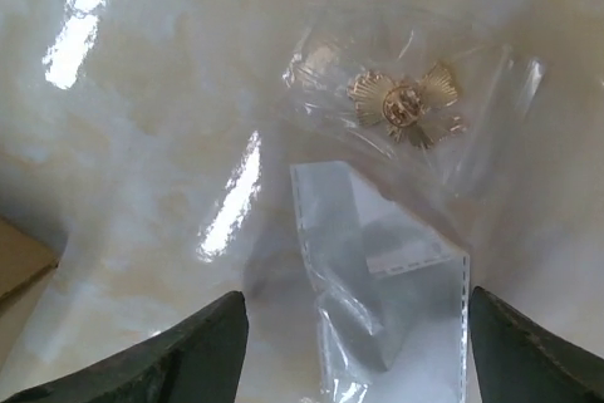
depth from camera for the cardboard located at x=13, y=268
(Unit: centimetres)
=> 13.9 centimeters
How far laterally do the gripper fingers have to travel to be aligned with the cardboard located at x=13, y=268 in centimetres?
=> left by 9.8 centimeters
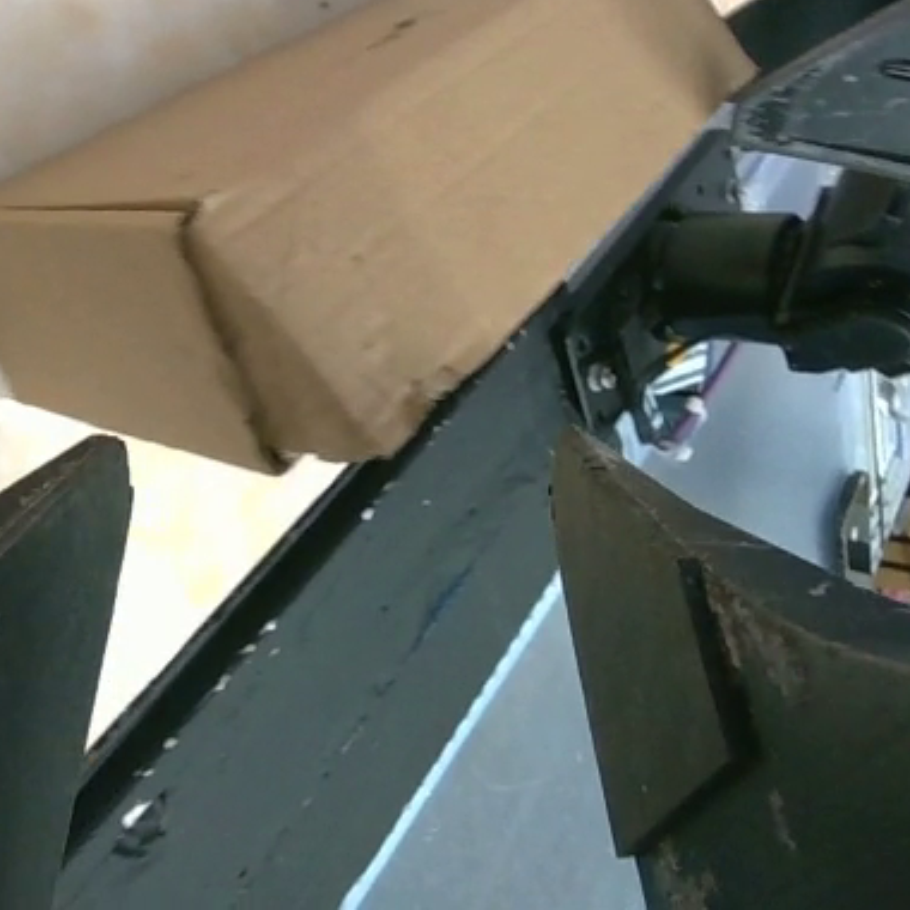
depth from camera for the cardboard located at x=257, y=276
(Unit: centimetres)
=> 14.2 centimeters
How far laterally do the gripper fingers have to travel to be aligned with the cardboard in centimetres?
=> left by 1.2 centimeters
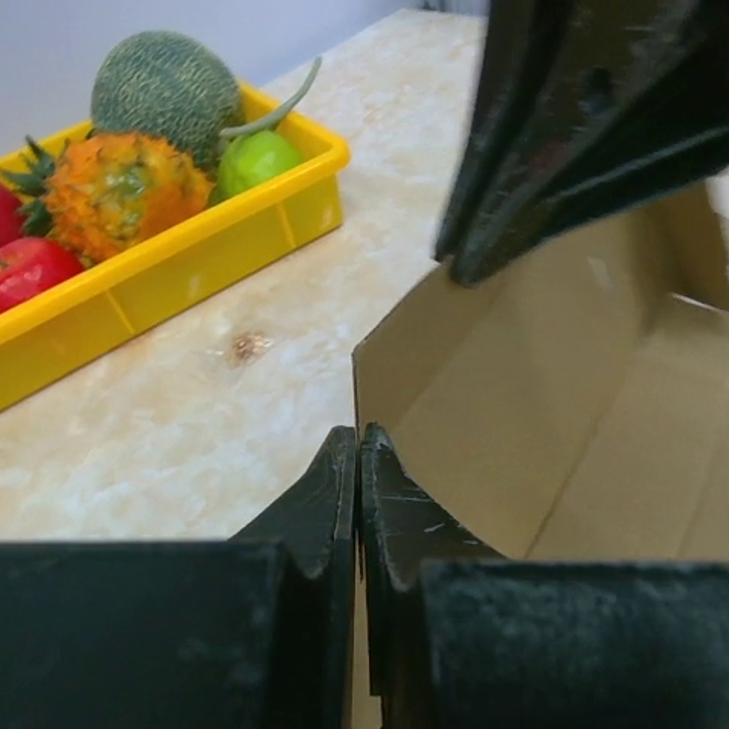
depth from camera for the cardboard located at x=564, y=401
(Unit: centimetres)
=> 25.6 centimeters
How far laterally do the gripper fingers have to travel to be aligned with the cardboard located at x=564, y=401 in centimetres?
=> right by 8.8 centimeters
